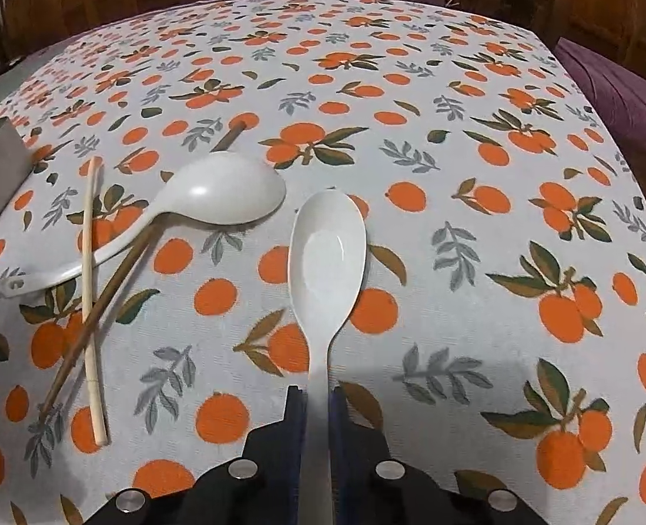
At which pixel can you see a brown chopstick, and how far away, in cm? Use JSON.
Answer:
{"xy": [106, 296], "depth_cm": 14.8}

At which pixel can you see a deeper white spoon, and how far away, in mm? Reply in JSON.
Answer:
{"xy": [223, 189], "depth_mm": 171}

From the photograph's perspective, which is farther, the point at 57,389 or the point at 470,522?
the point at 57,389

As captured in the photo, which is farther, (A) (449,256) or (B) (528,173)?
(B) (528,173)

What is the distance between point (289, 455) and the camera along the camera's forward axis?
0.080 meters

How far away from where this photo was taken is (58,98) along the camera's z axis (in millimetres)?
329

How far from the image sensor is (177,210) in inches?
6.66

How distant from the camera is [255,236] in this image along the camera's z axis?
17.2 cm

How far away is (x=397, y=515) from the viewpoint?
62 millimetres

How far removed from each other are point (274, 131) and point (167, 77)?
17.4cm

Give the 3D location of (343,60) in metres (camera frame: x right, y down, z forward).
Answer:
(0.019, -0.184, 0.292)

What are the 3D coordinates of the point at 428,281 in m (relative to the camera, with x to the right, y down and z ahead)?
(0.047, 0.008, 0.155)

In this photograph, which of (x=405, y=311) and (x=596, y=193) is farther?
(x=596, y=193)

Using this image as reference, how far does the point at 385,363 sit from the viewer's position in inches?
5.28

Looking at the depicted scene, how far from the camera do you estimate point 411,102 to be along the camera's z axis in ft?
0.805

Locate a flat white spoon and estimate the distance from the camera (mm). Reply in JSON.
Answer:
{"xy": [327, 254], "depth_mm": 158}

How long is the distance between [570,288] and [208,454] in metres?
0.182

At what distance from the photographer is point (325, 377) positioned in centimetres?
12.7

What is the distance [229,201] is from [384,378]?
0.108m

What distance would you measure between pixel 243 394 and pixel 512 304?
12.2cm
